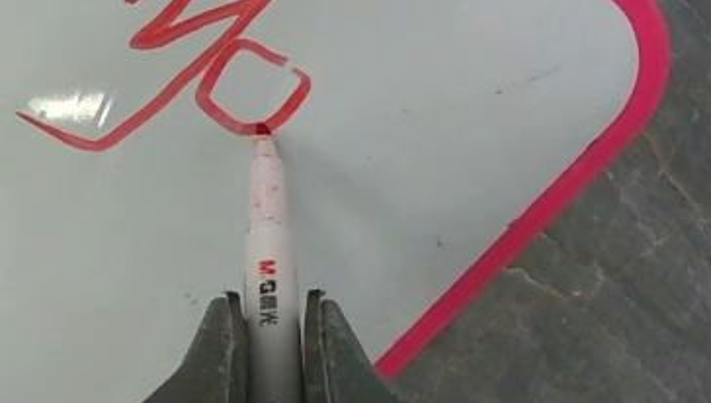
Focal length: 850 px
- If you stretched a string from the spot at pixel column 385, row 81 straight to the spot at pixel column 26, row 241, how long would it be?
- 0.098 metres.
- How much further away from here is the spot at pixel column 432, row 345 than the spot at pixel column 407, row 355?
- 0.157 metres.
- Can you tell how far the spot at pixel column 385, row 81 is from the camera?
- 0.182 metres.
- Looking at this photo, is the spot at pixel column 334, row 223 or the spot at pixel column 358, row 16 farther from where the picture was taken?
- The spot at pixel column 334, row 223.
- In this picture, how far from the camera is the spot at pixel column 26, row 241?
- 0.205 metres.
